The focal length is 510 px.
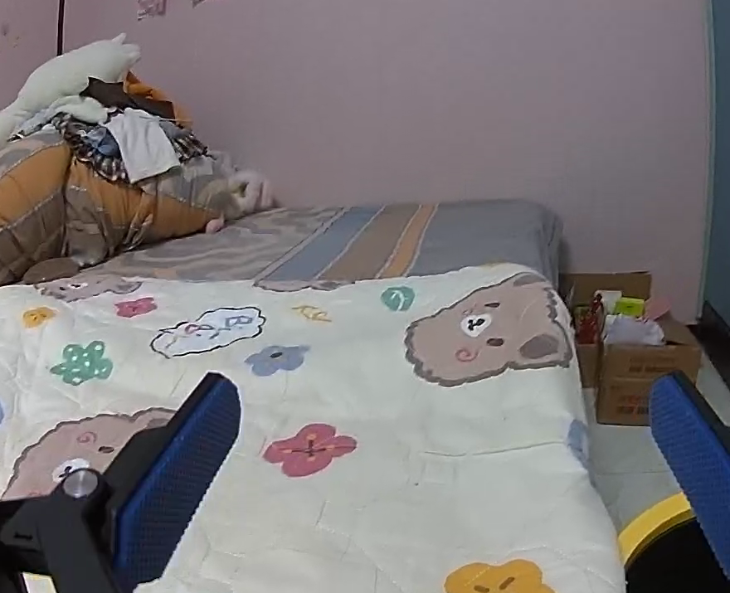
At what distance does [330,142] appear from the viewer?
73.49 inches

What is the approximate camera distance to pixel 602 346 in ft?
4.283

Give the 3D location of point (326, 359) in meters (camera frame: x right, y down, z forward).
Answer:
(-0.044, 0.071, 0.575)

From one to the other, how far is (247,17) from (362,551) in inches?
79.24

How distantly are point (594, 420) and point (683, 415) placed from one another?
1442 millimetres

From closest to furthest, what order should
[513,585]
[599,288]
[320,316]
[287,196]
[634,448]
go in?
[513,585] < [320,316] < [634,448] < [599,288] < [287,196]

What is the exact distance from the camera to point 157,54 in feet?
6.479

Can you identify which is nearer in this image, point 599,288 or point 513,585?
point 513,585

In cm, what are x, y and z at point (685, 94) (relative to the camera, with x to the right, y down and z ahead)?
(109.6, -68.4, 140.3)

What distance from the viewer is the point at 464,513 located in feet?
1.139

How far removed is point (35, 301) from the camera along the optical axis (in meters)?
0.730

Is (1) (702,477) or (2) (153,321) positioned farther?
(2) (153,321)

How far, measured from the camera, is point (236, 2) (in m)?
1.789

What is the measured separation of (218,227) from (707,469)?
170.7 cm

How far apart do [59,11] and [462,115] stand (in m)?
2.255

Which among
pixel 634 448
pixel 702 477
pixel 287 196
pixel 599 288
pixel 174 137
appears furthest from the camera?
pixel 287 196

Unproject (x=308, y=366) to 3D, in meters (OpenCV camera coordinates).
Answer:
(-0.064, 0.079, 0.564)

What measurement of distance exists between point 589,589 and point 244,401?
0.381 metres

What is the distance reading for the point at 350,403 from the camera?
509 mm

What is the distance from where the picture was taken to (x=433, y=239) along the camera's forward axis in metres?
1.326

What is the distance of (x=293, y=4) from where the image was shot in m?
1.727

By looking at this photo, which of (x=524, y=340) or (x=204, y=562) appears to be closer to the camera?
(x=204, y=562)

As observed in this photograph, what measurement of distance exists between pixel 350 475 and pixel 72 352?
45.5 cm
